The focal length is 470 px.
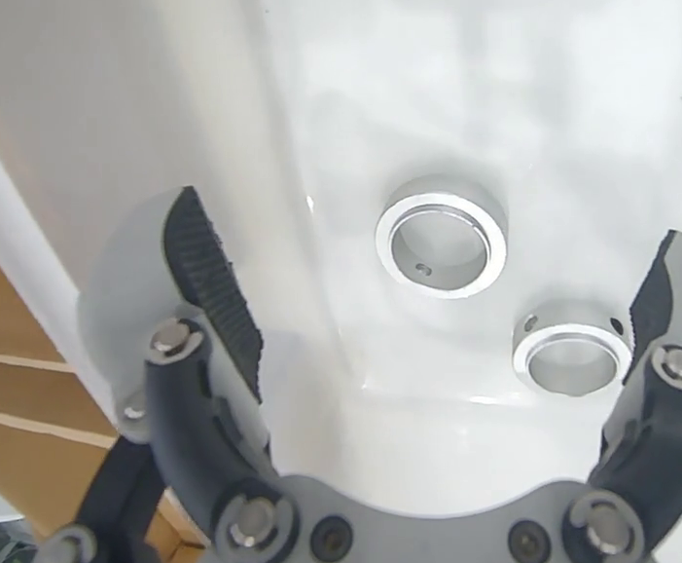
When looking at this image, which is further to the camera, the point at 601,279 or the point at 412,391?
the point at 412,391

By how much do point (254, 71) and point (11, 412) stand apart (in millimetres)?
199

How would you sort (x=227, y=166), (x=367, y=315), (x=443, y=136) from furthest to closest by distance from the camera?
(x=367, y=315), (x=227, y=166), (x=443, y=136)

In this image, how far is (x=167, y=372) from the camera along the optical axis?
83 mm

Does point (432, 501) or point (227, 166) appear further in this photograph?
point (432, 501)

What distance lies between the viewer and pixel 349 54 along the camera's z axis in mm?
146

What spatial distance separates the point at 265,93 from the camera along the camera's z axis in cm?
16.5

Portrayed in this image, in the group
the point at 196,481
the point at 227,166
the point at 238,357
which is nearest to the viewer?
the point at 196,481

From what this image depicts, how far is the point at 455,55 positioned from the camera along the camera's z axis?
0.134m

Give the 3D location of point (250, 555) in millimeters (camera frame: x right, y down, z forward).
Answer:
(-11, 33, 63)

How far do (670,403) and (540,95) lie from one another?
0.101 m

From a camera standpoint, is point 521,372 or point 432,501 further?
point 432,501

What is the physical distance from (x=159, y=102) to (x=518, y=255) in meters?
0.142

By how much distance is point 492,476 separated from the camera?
0.278m

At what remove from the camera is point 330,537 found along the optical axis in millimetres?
67

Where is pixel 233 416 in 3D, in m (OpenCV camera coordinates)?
(-0.017, 0.022, 0.084)

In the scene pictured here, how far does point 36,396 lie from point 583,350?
0.255 metres

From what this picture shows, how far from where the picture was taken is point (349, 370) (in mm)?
252

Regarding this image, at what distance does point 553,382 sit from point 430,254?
0.081 metres

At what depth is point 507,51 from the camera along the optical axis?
0.128 metres

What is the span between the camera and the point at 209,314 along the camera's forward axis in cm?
10.0

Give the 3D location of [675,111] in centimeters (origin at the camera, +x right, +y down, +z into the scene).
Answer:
(10.2, -5.1, 12.2)

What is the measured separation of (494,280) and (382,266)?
4.8 cm
